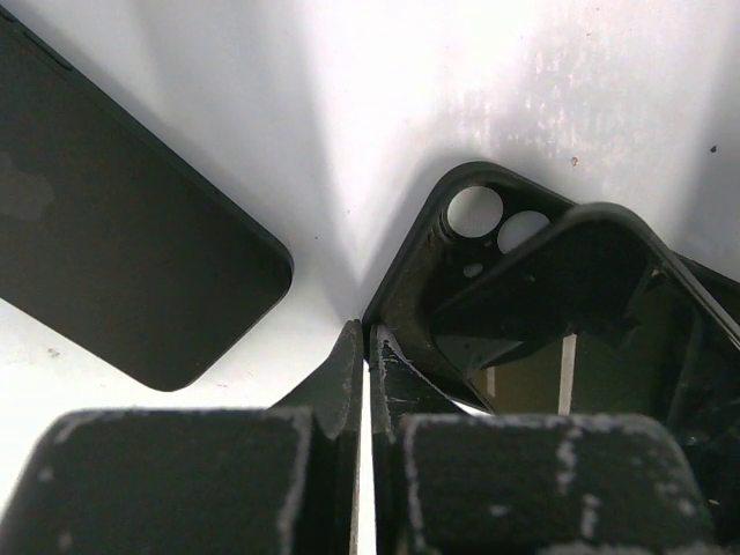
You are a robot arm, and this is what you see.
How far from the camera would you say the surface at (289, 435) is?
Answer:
3.4 cm
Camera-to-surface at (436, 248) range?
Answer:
13.5 cm
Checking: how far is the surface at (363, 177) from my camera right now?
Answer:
13.0 cm
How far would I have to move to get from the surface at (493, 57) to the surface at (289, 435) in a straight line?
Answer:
11.3 cm
